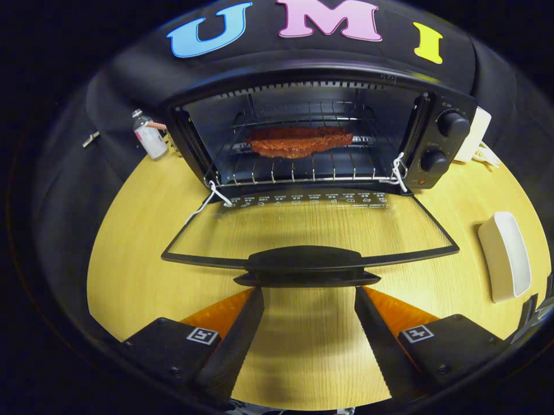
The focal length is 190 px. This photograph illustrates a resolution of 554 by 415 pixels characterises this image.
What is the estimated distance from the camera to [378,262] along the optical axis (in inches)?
4.88

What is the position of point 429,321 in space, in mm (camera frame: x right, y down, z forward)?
(81, 74, 59)

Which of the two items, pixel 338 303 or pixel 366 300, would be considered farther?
pixel 338 303

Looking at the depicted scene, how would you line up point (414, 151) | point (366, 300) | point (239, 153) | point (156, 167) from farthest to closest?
point (156, 167), point (239, 153), point (414, 151), point (366, 300)

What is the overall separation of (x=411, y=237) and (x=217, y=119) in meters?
0.322

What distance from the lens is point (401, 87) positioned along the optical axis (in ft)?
0.372

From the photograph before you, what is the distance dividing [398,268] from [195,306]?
256 millimetres

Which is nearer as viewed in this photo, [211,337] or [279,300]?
[211,337]

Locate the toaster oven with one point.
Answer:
(325, 132)

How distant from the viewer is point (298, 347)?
5.59 inches

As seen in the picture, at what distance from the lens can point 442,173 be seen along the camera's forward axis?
0.586ft

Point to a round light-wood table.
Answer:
(135,271)

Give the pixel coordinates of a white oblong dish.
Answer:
(505,255)

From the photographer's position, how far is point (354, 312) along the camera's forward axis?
0.155 meters

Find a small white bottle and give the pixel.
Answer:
[149, 137]

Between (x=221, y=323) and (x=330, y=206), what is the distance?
203 mm

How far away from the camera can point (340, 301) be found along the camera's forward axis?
0.544 ft

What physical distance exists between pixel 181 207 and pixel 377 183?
0.318 meters

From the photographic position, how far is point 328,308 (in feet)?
0.539

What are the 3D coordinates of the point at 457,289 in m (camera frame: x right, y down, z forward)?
(0.211, 0.113, 0.126)

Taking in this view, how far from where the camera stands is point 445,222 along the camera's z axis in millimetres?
190
